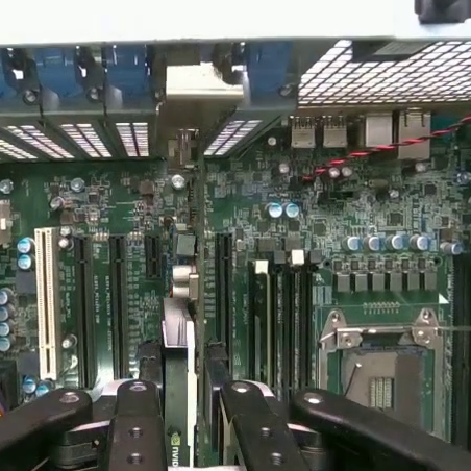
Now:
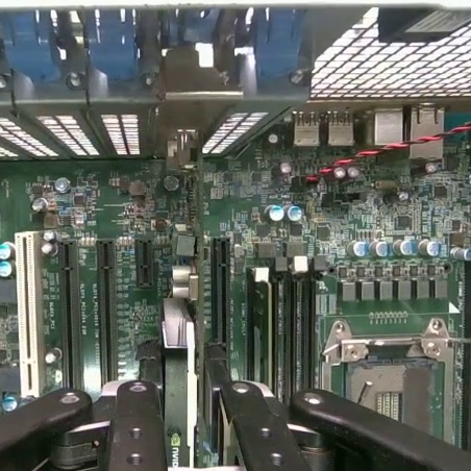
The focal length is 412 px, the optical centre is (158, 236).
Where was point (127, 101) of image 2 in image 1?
[139, 112]
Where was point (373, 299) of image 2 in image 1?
[366, 290]
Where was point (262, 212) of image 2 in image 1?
[262, 209]
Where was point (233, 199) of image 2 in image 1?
[236, 197]
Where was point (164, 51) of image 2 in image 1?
[169, 67]
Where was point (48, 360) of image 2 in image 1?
[64, 345]
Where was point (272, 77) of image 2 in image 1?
[263, 91]
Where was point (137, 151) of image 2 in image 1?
[146, 153]
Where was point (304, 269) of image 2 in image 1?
[301, 262]
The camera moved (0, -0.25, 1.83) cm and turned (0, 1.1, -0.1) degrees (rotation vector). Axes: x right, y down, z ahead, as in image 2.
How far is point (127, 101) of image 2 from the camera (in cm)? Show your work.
Match in image 1: (139, 112)
Lens distortion: small
Without the rotation = (139, 112) rotated by (0, -1.1, 0.1) degrees = (131, 112)
Disparity in y = 112 − 101 = 11 px
Pixels from centre = 112 − 236 = -124 px
Depth = (focal length × move down − pixels from centre × move ahead) / disparity = (412 × (-0.25) − (-124) × 1.83) / 11 = (-103 − (-226.92)) / 11 = 123.92 / 11 = 11.3 cm
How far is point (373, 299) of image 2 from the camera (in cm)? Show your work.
Match in image 1: (366, 290)
Lens distortion: small
Without the rotation = (366, 290) rotated by (0, -1.1, 0.1) degrees = (356, 290)
Disparity in x = 356 − 373 = -17 px
Pixels from centre = 356 − 158 = 198 px
Depth = (focal length × move right − pixels from centre × move ahead) / disparity = (412 × 0 − 198 × 1.83) / (-17) = (0 − 362.34) / (-17) = -362.34 / (-17) = 21.3 cm
